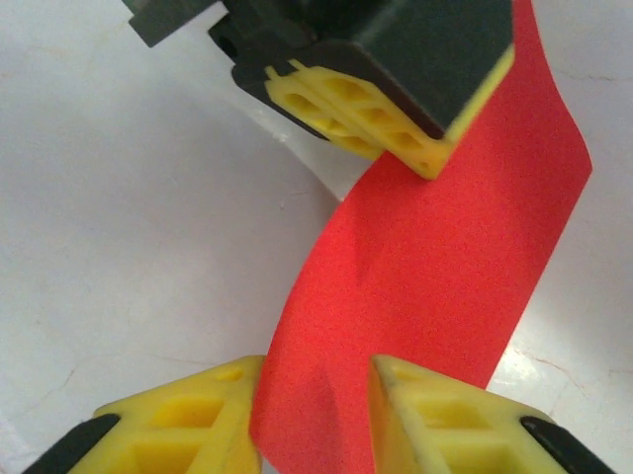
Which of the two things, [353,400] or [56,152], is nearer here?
[353,400]

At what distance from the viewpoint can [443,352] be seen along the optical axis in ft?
0.471

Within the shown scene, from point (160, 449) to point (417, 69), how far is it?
82 mm

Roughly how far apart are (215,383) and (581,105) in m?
0.242

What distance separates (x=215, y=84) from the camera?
0.176 m

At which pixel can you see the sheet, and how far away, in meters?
(435, 267), 0.147 meters

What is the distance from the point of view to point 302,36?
0.071 metres

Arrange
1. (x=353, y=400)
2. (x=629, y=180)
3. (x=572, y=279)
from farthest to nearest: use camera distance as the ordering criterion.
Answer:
(x=629, y=180)
(x=572, y=279)
(x=353, y=400)

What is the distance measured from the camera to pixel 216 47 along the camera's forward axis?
0.184 meters

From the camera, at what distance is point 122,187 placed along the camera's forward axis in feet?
0.495

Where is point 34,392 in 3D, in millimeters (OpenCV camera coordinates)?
(-89, 49, 122)

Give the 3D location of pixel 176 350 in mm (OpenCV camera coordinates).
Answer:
(-48, 39, 133)

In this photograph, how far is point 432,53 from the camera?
8.0 centimetres

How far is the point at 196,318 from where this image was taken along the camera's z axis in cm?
13.8

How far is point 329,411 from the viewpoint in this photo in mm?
120

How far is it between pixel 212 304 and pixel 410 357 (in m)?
0.074

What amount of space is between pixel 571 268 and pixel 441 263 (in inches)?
2.89

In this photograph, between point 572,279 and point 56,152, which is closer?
point 56,152
